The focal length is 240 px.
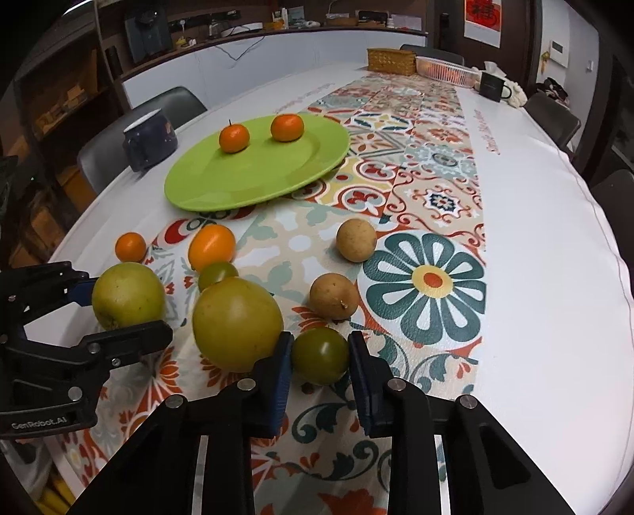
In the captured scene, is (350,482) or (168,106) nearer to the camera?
(350,482)

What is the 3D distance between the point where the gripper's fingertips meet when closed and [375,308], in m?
0.039

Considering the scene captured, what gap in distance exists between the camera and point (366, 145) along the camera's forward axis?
266 millimetres

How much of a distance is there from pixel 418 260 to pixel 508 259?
86 millimetres

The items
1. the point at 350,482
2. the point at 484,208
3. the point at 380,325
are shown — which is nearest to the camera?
the point at 350,482

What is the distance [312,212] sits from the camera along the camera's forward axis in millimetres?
200

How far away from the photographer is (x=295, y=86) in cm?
52.1

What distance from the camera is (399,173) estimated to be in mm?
227

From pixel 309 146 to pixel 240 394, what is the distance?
0.868 feet

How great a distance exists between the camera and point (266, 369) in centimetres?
8.8

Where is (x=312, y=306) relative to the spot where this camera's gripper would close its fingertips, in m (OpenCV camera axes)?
(-0.006, -0.018, 0.008)

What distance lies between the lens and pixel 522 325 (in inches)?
4.98

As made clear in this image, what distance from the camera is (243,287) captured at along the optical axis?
4.45 inches

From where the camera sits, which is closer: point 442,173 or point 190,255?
point 190,255

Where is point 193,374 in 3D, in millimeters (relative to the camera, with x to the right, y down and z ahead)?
(-79, 63, 129)

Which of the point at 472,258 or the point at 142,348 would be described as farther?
the point at 472,258

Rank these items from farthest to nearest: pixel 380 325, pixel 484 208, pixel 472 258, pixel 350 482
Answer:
pixel 484 208
pixel 472 258
pixel 380 325
pixel 350 482

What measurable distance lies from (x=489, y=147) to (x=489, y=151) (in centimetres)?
1.7

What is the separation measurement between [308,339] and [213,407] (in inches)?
2.06

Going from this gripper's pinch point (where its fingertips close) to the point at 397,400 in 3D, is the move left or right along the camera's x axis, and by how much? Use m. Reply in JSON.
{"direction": "right", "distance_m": 0.024}

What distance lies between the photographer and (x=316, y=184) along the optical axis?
0.728ft

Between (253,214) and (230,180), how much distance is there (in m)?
0.066

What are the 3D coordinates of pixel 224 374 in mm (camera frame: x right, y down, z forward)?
(-57, 60, 129)

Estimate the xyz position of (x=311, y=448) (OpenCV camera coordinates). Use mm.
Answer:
(-5, 91, 103)

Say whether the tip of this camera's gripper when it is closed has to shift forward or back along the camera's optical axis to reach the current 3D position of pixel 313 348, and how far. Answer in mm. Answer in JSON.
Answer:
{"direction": "back", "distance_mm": 26}

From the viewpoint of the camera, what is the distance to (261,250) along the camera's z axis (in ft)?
0.592

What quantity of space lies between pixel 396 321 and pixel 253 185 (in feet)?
0.586
